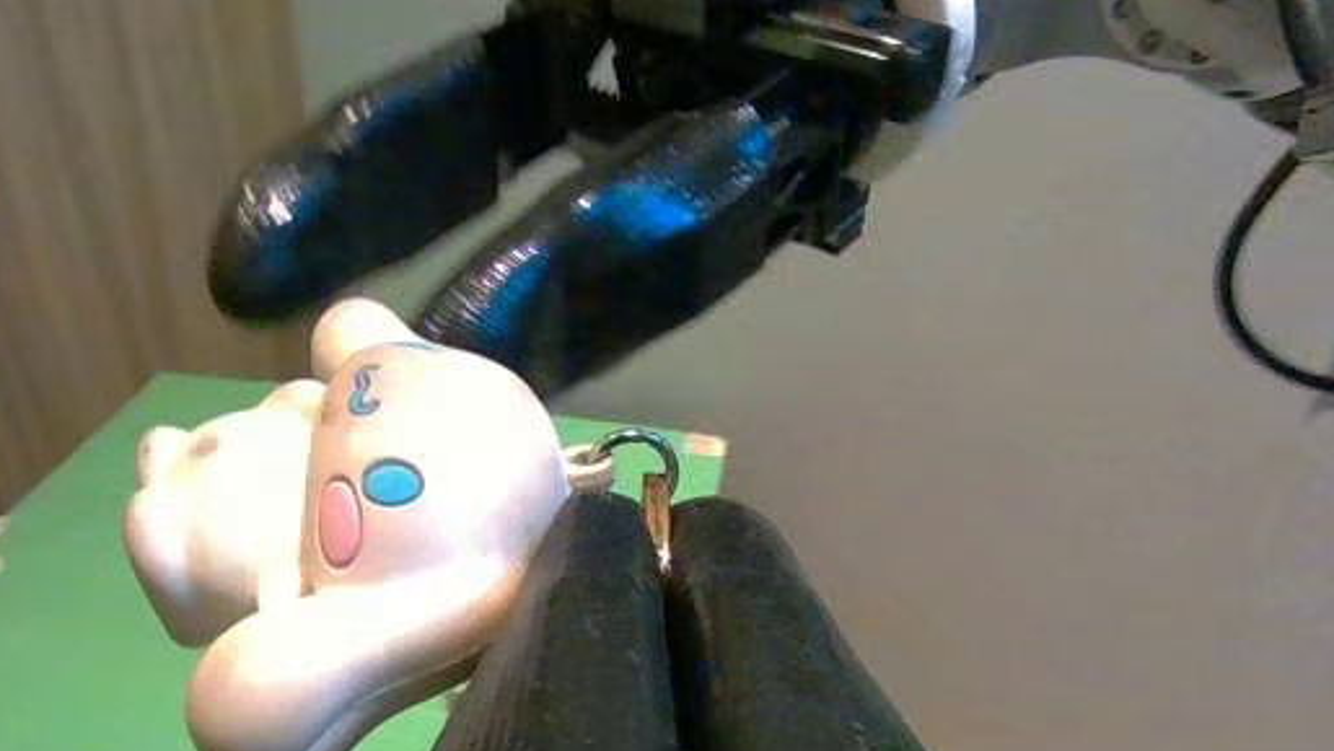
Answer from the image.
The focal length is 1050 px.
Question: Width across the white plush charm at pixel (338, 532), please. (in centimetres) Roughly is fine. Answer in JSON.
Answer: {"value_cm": 5}

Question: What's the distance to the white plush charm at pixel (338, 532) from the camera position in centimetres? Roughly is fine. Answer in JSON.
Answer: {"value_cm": 10}

